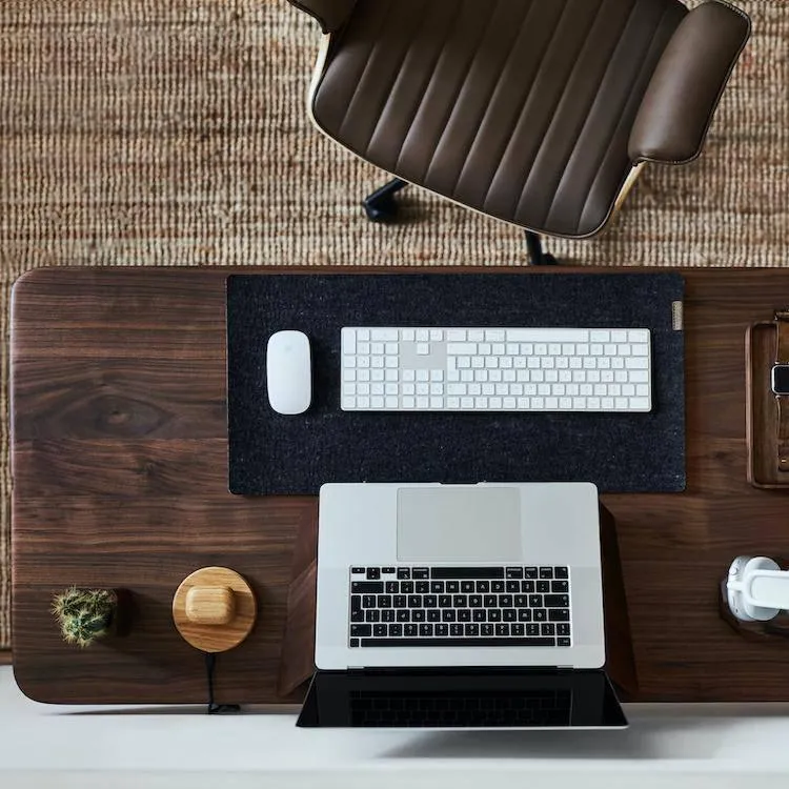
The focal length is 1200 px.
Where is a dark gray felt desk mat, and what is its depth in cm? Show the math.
Position in the image: (445, 435)
Opposite edges: (227, 384), (682, 387)
Span in pixels = sqrt((682 - 227)^2 + (387 - 384)^2) = 455 px
Physical span ≈ 62.1 cm
Depth = focal length * physical span / span in pixels = 1200 * 62.1 / 455 = 163.8 cm
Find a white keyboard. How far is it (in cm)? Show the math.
Position in the image: (497, 369)
Opposite edges: (343, 369), (650, 369)
Span in pixels = 650 - 343 = 307 px
Physical span ≈ 41.8 cm
Depth = focal length * physical span / span in pixels = 1200 * 41.8 / 307 = 163.4 cm
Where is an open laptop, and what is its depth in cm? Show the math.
Position in the image: (461, 609)
Opposite edges: (319, 606), (600, 612)
Span in pixels = sqrt((600 - 319)^2 + (612 - 606)^2) = 281 px
Physical span ≈ 35.5 cm
Depth = focal length * physical span / span in pixels = 1200 * 35.5 / 281 = 151.6 cm
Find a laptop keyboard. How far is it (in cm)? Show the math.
Position in the image: (460, 606)
Opposite edges: (350, 608), (569, 606)
Span in pixels = sqrt((569 - 350)^2 + (608 - 606)^2) = 219 px
Physical span ≈ 27.7 cm
Depth = focal length * physical span / span in pixels = 1200 * 27.7 / 219 = 151.8 cm
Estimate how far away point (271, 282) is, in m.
1.64
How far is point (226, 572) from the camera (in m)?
1.62
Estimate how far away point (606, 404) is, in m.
1.63
